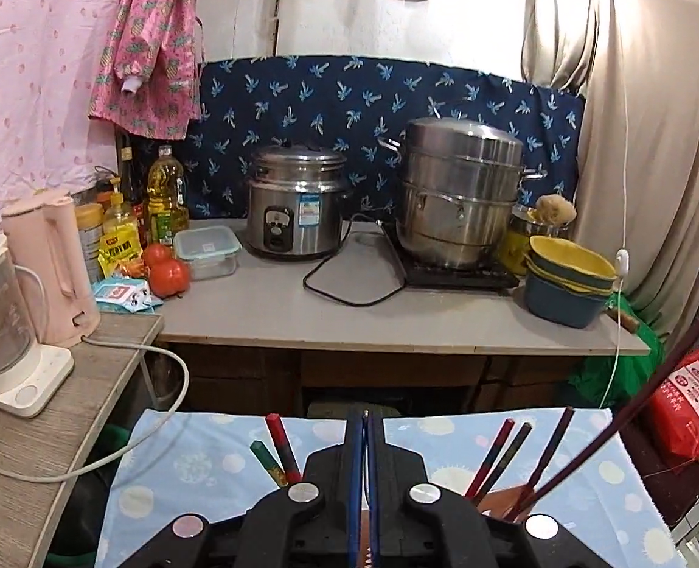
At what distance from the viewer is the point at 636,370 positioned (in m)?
0.786

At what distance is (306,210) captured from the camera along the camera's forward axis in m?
0.839

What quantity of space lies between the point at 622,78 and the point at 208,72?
1.201 m

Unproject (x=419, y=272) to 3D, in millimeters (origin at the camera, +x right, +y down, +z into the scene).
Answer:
(154, -27, 816)

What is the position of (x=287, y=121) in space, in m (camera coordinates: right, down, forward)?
(-0.181, -0.474, 1.007)

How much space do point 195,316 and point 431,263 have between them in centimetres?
51.8

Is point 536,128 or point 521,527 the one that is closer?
point 521,527

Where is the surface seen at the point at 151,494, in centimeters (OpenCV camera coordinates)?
(-24.5, 24.7, 35.5)

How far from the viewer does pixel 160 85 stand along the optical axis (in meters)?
0.836

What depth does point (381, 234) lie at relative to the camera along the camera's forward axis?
1.133 m

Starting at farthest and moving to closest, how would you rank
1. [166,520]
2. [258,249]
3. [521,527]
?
[258,249], [166,520], [521,527]

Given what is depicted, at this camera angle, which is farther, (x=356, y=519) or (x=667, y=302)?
(x=667, y=302)

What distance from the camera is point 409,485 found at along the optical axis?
0.259ft

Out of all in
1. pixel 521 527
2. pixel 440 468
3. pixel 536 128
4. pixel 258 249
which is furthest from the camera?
pixel 536 128

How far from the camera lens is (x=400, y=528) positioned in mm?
65

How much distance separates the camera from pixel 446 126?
704 millimetres

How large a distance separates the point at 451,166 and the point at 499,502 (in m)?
0.638

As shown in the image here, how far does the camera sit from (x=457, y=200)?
74.3 cm

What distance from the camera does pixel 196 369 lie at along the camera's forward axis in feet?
2.544

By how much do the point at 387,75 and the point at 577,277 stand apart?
29.10 inches

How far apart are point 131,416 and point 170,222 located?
1.588ft

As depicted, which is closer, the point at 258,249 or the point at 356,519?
the point at 356,519

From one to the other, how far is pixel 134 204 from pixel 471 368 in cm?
94.6
